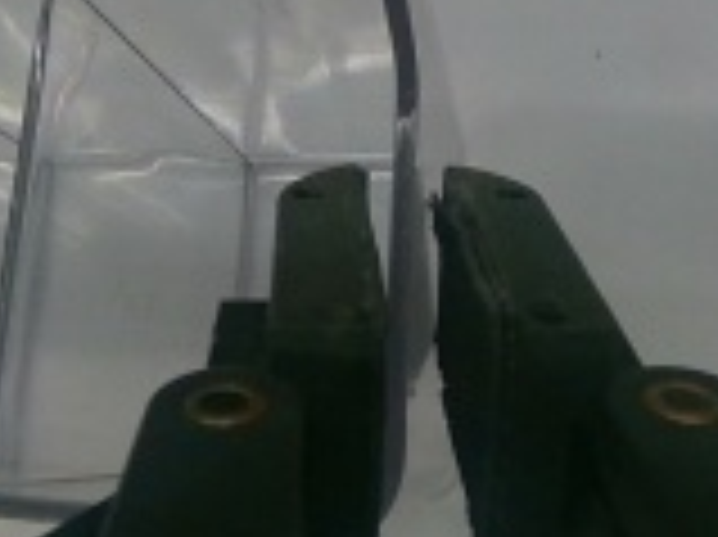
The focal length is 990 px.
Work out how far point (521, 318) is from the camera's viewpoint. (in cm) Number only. 8.0
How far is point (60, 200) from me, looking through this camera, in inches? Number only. 7.6
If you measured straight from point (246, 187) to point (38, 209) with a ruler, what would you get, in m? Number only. 0.043
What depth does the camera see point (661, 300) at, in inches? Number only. 6.6
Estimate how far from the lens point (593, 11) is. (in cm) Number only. 17.9
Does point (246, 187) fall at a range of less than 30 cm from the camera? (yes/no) yes
